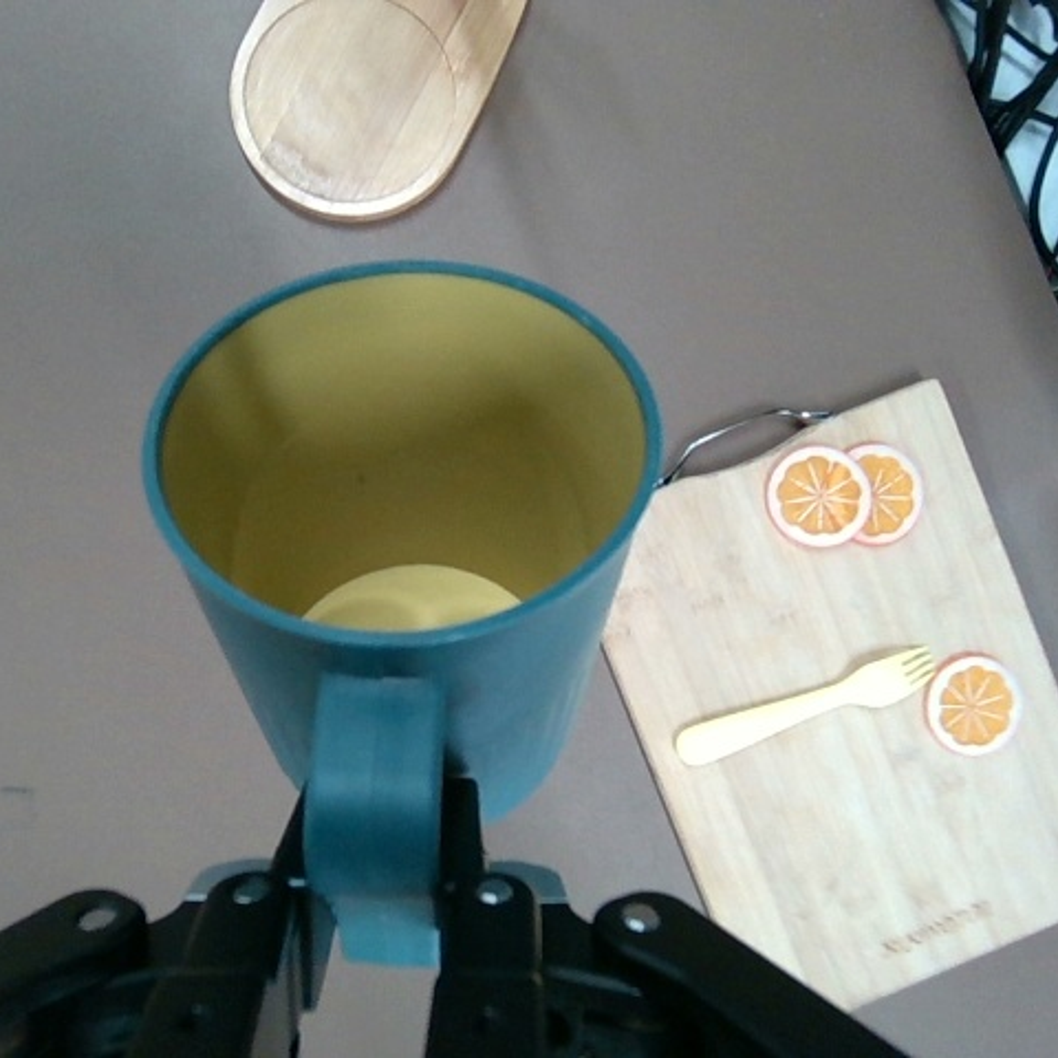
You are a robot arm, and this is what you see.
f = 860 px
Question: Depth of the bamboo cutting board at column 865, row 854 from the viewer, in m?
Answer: approx. 0.500 m

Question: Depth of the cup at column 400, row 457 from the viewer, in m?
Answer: approx. 0.197 m

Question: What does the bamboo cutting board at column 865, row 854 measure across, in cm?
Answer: approx. 24.1 cm

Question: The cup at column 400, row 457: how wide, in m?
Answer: approx. 0.075 m

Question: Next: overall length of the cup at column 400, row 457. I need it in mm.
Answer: approx. 111 mm

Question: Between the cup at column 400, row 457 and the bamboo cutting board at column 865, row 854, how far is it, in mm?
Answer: approx. 448 mm

